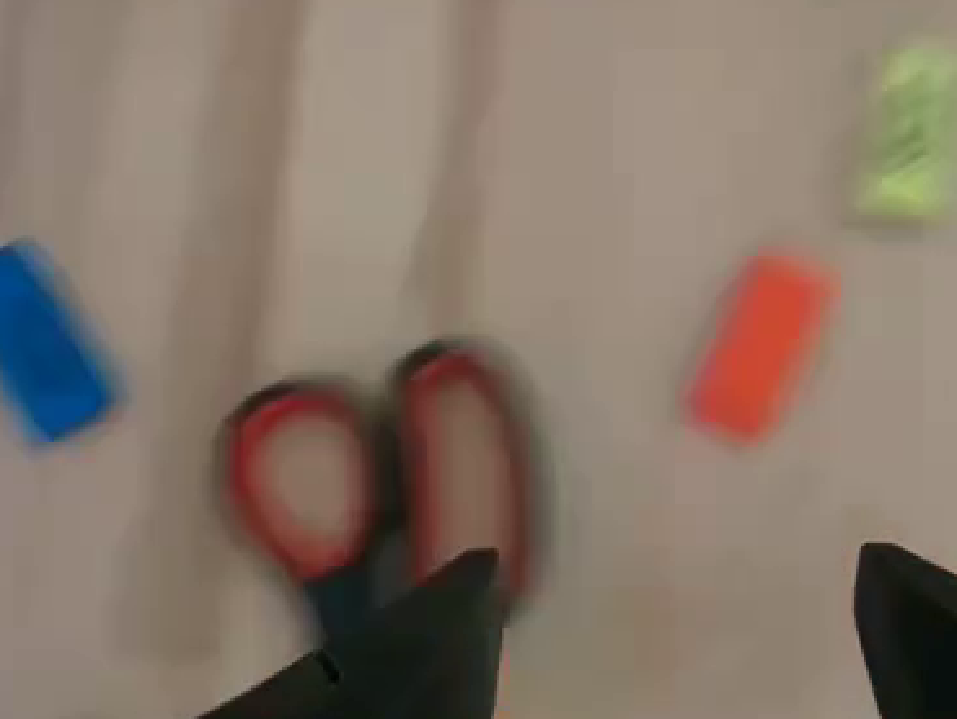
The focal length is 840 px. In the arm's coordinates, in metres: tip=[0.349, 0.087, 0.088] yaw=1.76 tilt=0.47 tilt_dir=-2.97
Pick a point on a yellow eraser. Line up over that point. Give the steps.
Yellow eraser: at (911, 146)
Going straight down, the gripper lands at: (635, 557)
Gap right in the image ~ 0.072 m
Gap up in the image ~ 0.106 m
Image right, in the arm's axes = (cos(yaw), sin(yaw)) = (cos(1.76), sin(1.76)) = (-0.188, 0.982)
Image up, in the arm's axes = (-sin(yaw), cos(yaw)) = (-0.982, -0.188)
Move = gap right * image right + gap up * image up = 0.072 * (-0.188, 0.982) + 0.106 * (-0.982, -0.188) = (-0.118, 0.051) m
Target = tip + move = (0.349, 0.087) + (-0.118, 0.051) = (0.231, 0.138) m
Length of the move = sqrt((-0.118)**2 + 0.051**2) = 0.129 m
Already lined up (within 0.02 m)? 0.129 >= 0.02, so no
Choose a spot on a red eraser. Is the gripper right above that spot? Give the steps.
Red eraser: at (761, 350)
Going straight down, the gripper lands at: (635, 557)
Gap right in the image ~ 0.031 m
Gap up in the image ~ 0.051 m
Image right, in the arm's axes = (cos(yaw), sin(yaw)) = (cos(1.76), sin(1.76)) = (-0.188, 0.982)
Image up, in the arm's axes = (-sin(yaw), cos(yaw)) = (-0.982, -0.188)
Move = gap right * image right + gap up * image up = 0.031 * (-0.188, 0.982) + 0.051 * (-0.982, -0.188) = (-0.056, 0.021) m
Target = tip + move = (0.349, 0.087) + (-0.056, 0.021) = (0.293, 0.108) m
Length of the move = sqrt((-0.056)**2 + 0.021**2) = 0.060 m
Lined up (within 0.02 m)? 0.060 >= 0.02, so no
